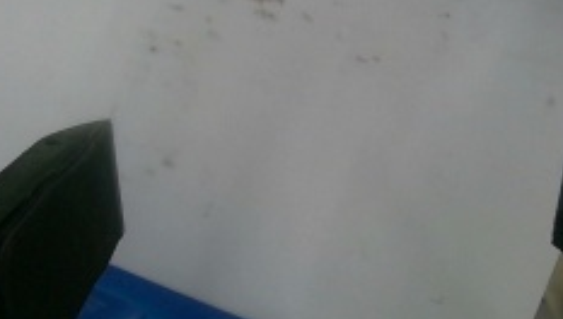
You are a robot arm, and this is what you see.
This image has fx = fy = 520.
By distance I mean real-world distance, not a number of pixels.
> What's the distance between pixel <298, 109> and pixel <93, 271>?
Roughly 26.1 centimeters in a straight line.
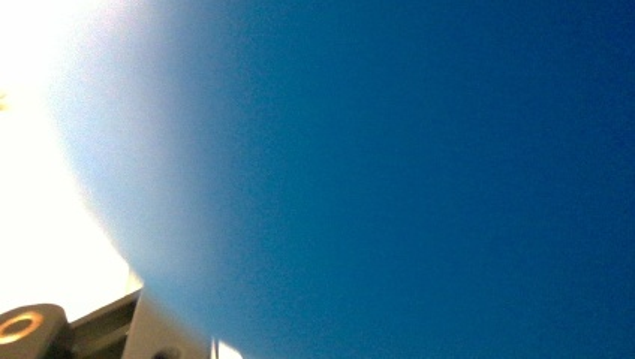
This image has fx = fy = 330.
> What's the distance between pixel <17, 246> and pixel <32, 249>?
Roughly 1.5 centimeters in a straight line.
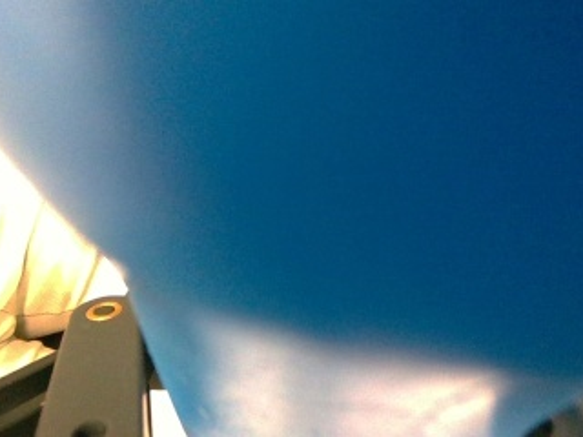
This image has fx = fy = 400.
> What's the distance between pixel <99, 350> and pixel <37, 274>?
Roughly 31.5 centimeters in a straight line.
